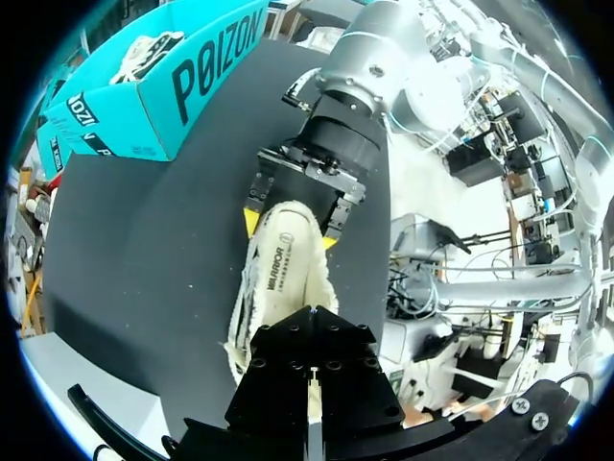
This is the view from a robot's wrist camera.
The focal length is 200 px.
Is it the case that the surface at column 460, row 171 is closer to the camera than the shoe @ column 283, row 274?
No.
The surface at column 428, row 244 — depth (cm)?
The distance from the camera to the surface at column 428, row 244 is 97.4 cm.
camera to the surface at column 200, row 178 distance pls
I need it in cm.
The camera is separated from the surface at column 200, row 178 by 24.3 cm.
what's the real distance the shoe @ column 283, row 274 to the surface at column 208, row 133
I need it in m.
The shoe @ column 283, row 274 and the surface at column 208, row 133 sit about 0.239 m from each other.
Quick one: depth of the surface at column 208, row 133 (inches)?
The camera sees the surface at column 208, row 133 at a depth of 10.0 in.
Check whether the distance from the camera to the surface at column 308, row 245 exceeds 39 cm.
No.
